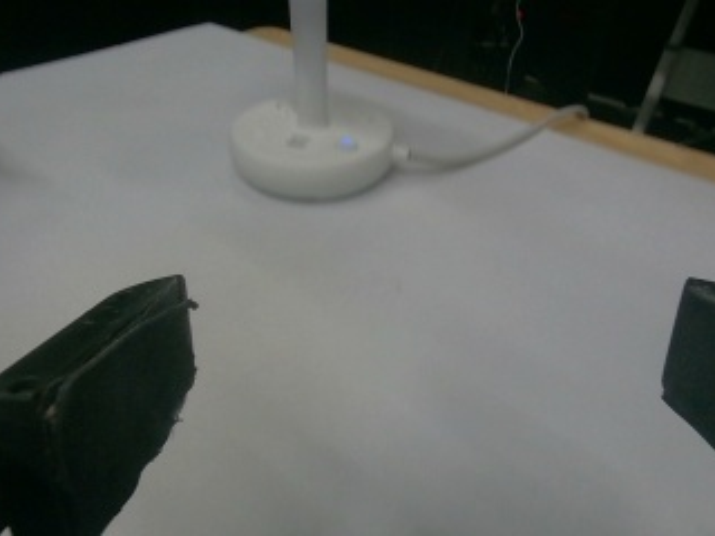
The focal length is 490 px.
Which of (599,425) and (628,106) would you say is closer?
(599,425)

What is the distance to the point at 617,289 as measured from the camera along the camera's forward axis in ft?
0.870

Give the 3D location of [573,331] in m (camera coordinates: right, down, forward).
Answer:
(0.109, 0.032, 0.241)

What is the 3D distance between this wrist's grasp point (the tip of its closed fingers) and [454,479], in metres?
0.106

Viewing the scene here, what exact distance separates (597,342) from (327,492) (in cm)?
14.9

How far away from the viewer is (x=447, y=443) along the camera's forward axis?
0.639ft

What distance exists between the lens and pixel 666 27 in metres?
1.495

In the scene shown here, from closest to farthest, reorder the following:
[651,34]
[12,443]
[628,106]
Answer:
[12,443]
[651,34]
[628,106]

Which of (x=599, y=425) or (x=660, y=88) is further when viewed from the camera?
(x=660, y=88)

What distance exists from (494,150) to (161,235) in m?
0.251

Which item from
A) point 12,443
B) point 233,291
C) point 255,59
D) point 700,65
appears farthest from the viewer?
point 700,65

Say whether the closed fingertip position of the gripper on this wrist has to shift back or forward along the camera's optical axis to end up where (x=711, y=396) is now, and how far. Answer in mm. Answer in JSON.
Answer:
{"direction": "back", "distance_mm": 38}

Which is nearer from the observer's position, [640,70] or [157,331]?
[157,331]

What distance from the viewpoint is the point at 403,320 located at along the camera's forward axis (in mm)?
245

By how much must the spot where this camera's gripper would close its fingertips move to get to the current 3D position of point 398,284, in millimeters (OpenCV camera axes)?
(9, 3, 154)

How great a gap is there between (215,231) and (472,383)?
0.584ft

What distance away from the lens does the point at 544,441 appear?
195 mm

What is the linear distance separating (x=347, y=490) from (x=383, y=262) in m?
0.132

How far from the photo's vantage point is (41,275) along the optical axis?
26.8cm

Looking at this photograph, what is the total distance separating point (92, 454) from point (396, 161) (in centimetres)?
30.1

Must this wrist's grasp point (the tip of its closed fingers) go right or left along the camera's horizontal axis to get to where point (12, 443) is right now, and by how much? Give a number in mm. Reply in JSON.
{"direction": "left", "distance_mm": 53}

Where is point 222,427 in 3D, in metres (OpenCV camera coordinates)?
(-0.055, 0.065, 0.200)

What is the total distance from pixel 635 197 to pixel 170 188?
325 millimetres

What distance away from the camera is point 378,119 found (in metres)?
0.357

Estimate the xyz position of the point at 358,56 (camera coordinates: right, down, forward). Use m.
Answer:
(0.002, -0.265, 0.607)

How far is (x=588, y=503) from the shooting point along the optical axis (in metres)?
0.176

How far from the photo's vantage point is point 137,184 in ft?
1.115
